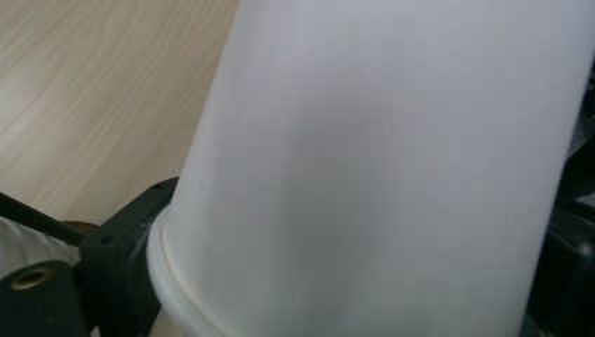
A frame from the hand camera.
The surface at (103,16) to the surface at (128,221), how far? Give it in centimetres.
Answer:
29.9 centimetres
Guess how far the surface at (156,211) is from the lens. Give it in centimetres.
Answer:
7.3 centimetres
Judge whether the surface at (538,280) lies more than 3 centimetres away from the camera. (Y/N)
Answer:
Y
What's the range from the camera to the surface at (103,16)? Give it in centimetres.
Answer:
28.0 centimetres
